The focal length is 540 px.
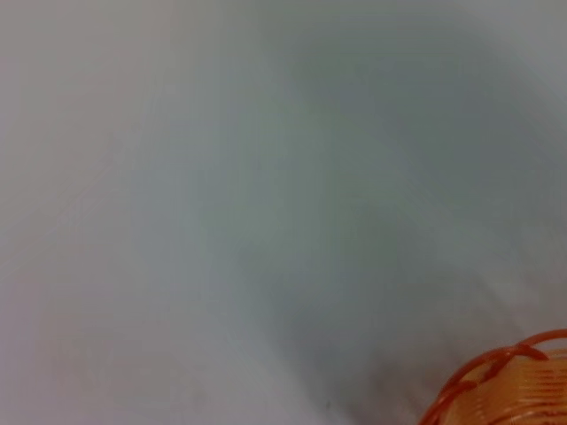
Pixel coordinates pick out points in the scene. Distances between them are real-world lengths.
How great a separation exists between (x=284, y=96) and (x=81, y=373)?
0.482 feet

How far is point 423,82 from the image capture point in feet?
0.854

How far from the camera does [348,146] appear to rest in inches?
9.69

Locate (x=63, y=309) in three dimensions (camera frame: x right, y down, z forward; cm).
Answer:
(-8.4, 3.7, 21.4)

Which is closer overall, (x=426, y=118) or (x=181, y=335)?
(x=181, y=335)

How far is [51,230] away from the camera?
22.5 centimetres

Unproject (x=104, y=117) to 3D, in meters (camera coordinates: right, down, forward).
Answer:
(-0.078, -0.044, 0.244)

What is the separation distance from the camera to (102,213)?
229 millimetres

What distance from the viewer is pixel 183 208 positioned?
0.759ft

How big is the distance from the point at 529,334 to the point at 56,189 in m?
0.205

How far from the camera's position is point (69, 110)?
9.61 inches

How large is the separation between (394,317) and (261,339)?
0.181 ft

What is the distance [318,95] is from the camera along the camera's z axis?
25.4 centimetres

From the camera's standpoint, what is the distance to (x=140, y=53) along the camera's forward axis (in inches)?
10.10

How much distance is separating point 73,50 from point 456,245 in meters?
0.196

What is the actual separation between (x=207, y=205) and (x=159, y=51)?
82mm

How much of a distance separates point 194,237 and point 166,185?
0.089 feet

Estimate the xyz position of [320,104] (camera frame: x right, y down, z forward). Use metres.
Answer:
(0.020, -0.052, 0.253)

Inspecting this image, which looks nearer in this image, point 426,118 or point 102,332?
point 102,332

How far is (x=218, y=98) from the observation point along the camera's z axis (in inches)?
9.87

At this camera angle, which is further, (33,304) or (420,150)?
(420,150)
